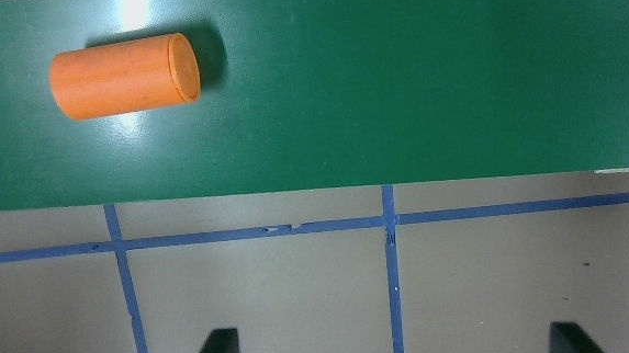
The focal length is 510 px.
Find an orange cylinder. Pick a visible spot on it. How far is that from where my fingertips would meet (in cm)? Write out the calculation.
Where the fingertips would meet: pixel (391, 337), depth ≈ 16.0 cm
Orange cylinder: pixel (145, 73), depth ≈ 32.3 cm
Forward = object depth - fingertip depth = 32.3 - 16.0 = 16.3 cm
Right of the fingertips ≈ -14.3 cm
Down from the fingertips ≈ -10.8 cm
Total distance = sqrt(forward^2 + right^2 + down^2) = sqrt(16.3^2 + (-14.3)^2 + (-10.8)^2) = 24.2 cm
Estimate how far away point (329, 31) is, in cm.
34.4
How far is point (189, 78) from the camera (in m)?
0.335
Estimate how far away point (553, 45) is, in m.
0.346
